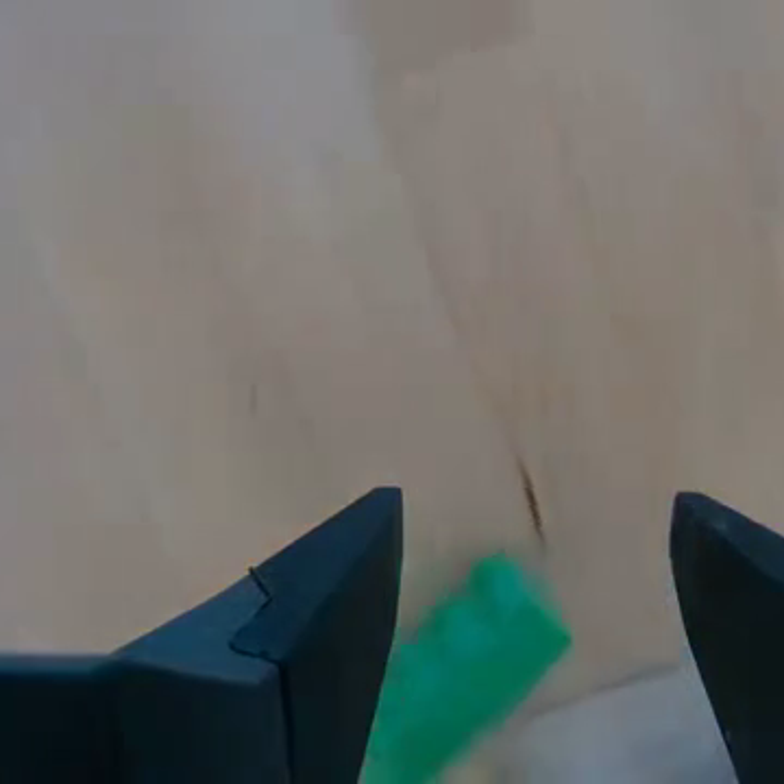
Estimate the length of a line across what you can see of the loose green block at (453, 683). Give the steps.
True size ~ 3.7 cm
Edge pixels: (407, 642), (498, 724)
Size in pixels = sqrt((498 - 407)**2 + (724 - 642)**2) = 122 px
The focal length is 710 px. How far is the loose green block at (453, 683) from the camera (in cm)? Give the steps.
Depth = focal length * true size / size in pixels = 710 * 3.7 / 122 = 21.5 cm
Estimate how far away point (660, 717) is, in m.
0.218
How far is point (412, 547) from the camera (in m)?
0.210
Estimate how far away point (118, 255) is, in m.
0.199
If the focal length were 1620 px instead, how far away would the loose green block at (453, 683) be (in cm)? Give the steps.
Depth = focal length * true size / size in pixels = 1620 * 3.7 / 122 = 49.1 cm
